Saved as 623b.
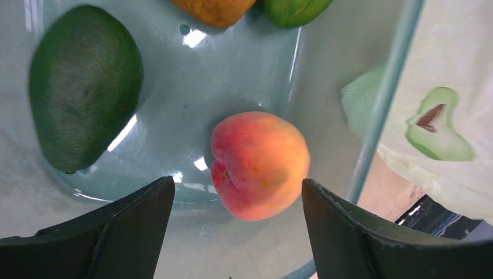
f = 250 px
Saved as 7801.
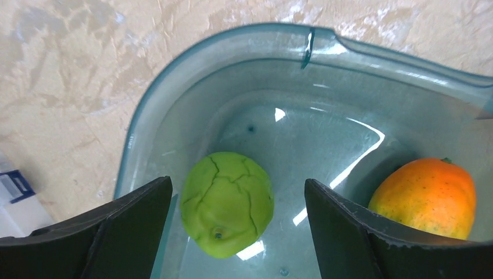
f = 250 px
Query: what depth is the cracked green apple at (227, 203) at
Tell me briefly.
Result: Depth: 0.149 m.
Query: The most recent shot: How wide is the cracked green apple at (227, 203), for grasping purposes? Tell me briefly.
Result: About 0.065 m.
